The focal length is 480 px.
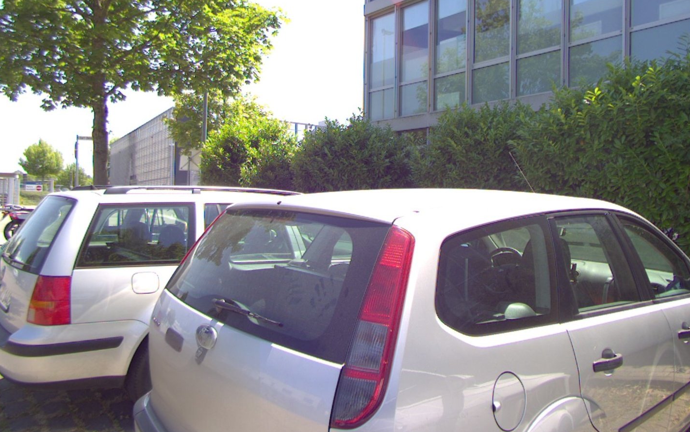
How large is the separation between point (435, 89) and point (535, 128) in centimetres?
657

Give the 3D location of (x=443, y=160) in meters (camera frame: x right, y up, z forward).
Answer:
(1.78, 0.98, 8.76)

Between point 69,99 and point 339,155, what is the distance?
5390mm

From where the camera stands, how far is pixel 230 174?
502 inches

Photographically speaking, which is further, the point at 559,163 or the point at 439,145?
the point at 439,145

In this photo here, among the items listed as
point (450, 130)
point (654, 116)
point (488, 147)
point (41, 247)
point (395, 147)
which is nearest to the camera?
point (41, 247)

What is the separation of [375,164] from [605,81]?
14.3 feet

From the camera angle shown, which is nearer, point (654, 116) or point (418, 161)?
point (654, 116)

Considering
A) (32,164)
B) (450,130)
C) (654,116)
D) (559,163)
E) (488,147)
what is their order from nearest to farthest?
(654,116)
(559,163)
(488,147)
(450,130)
(32,164)

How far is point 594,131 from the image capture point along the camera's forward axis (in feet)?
20.1

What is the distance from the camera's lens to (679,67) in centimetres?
593

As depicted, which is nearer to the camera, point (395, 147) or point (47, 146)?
point (395, 147)

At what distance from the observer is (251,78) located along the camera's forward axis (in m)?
10.5

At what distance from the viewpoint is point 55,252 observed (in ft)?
8.90

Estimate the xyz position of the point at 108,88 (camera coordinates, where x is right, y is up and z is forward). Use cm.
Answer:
(-461, 239, 904)

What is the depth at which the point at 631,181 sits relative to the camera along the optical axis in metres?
5.94

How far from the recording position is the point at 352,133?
32.0 feet

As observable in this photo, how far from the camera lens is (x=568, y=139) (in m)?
6.32

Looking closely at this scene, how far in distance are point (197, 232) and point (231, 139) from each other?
1142cm

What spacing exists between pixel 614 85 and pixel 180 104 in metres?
16.5

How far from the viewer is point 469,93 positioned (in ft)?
40.4

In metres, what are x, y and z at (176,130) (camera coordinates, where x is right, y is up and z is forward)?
(-6.81, 3.30, 18.96)

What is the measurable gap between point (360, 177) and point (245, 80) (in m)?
3.39
